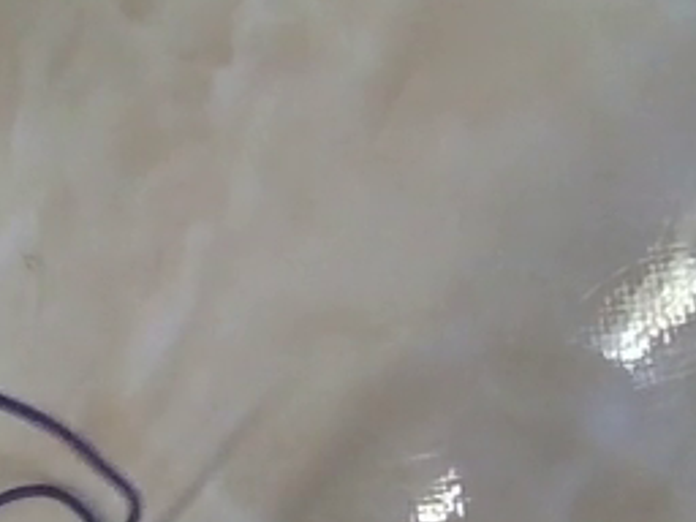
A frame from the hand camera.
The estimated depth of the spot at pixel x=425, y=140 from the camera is 16.9 cm.
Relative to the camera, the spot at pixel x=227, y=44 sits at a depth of 17.6 cm.
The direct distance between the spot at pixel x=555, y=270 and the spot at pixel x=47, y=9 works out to 9.4 cm.
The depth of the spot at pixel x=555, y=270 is 16.3 cm.
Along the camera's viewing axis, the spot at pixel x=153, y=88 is 17.7 cm out.
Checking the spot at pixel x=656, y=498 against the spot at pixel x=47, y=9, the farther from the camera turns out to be the spot at pixel x=47, y=9.
